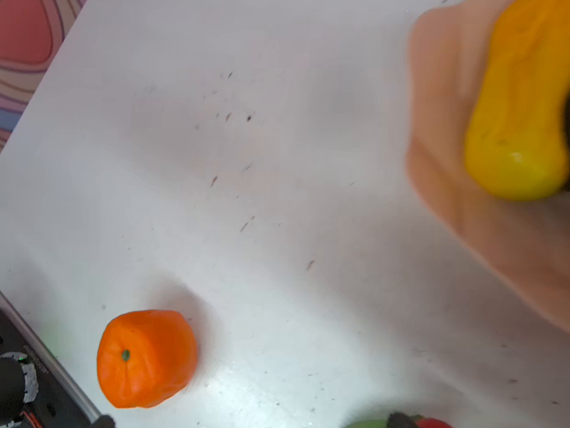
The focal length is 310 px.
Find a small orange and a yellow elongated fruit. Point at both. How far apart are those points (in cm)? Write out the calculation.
Small orange: at (149, 343), depth ≈ 22.0 cm
Yellow elongated fruit: at (544, 38), depth ≈ 17.1 cm
Offset in the image plane ≈ 29.0 cm
Depth offset = 22.0 − 17.1 = 4.9 cm
Distance = √(offset in the image plane² + depth offset²) = √(29.0² + 4.9²) = 29.4 cm
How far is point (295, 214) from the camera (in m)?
0.27
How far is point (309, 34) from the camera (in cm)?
29.6
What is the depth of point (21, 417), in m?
0.31
